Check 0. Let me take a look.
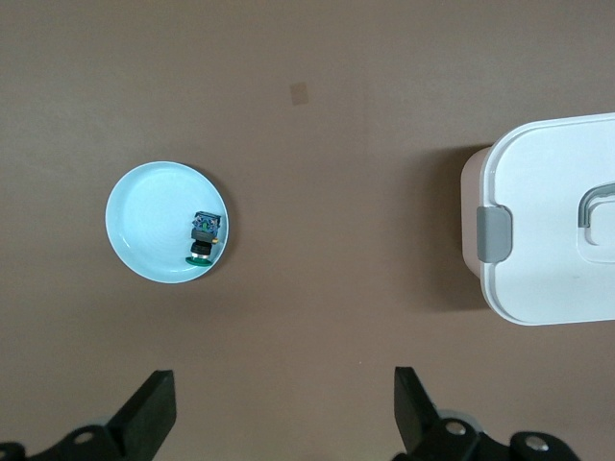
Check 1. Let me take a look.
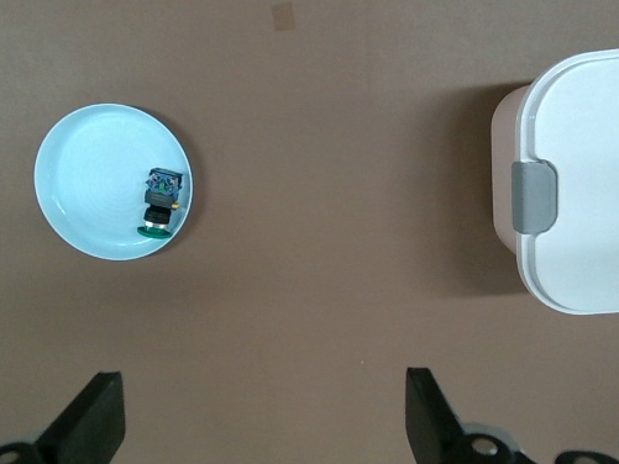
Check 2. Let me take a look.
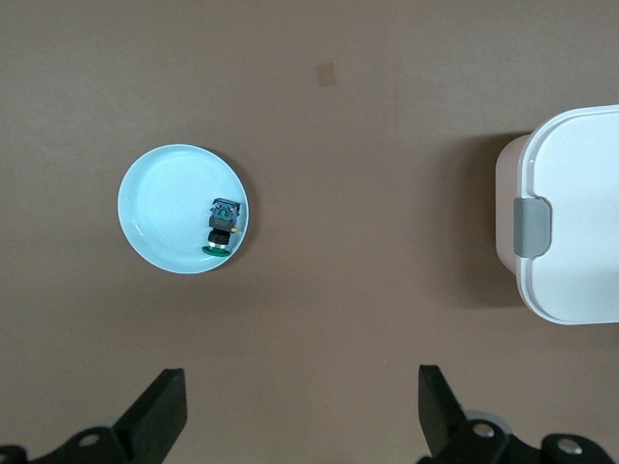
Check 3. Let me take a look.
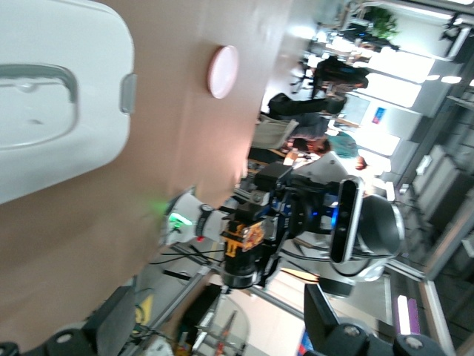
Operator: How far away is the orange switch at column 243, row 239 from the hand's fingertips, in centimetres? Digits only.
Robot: 8.2
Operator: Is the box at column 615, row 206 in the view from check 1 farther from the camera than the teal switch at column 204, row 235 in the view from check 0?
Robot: No
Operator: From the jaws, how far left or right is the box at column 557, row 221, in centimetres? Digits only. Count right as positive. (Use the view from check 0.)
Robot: 28.8
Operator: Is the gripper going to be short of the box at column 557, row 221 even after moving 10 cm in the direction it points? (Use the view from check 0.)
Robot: Yes
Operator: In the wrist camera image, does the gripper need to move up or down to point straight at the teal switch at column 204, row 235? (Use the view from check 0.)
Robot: up
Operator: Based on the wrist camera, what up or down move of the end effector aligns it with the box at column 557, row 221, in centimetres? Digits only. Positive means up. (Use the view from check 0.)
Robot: 5.5
